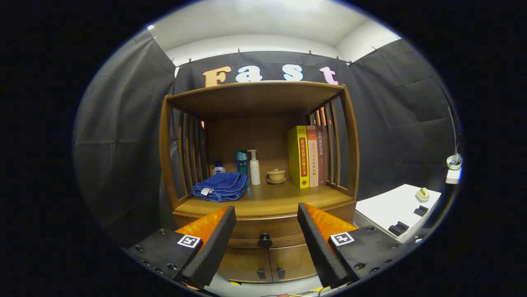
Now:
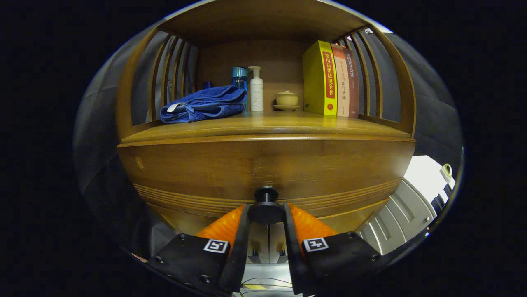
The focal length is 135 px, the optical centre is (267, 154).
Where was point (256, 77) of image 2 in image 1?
[253, 159]
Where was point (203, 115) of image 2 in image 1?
[227, 199]
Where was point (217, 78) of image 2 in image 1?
[224, 154]
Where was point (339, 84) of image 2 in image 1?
[311, 164]
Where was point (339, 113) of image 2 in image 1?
[311, 185]
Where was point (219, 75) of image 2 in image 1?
[225, 151]
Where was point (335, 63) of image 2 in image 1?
[308, 147]
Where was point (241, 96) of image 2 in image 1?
[246, 181]
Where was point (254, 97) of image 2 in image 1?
[253, 175]
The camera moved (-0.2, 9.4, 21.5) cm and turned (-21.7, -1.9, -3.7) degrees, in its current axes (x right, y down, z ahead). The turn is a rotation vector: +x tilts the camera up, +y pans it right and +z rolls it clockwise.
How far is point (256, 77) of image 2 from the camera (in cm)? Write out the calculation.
Same point in image 1: (253, 159)
Lens distortion: too large to triangulate
Depth ≈ 43.0 cm
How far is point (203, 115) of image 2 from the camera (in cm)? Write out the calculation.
Same point in image 1: (227, 199)
Lens distortion: too large to triangulate
Depth ≈ 24.0 cm
